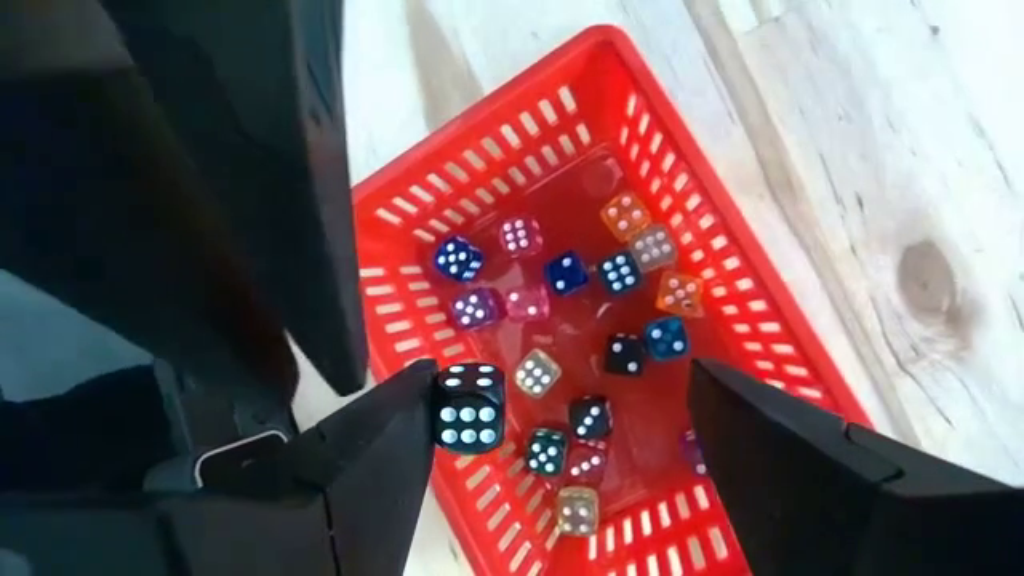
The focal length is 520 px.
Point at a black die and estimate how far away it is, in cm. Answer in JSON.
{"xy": [468, 399], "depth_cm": 10.0}
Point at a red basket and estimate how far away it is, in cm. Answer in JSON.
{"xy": [573, 136], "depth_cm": 18.5}
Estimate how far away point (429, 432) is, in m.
0.10
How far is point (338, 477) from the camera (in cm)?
6.1
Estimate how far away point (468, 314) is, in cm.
19.6
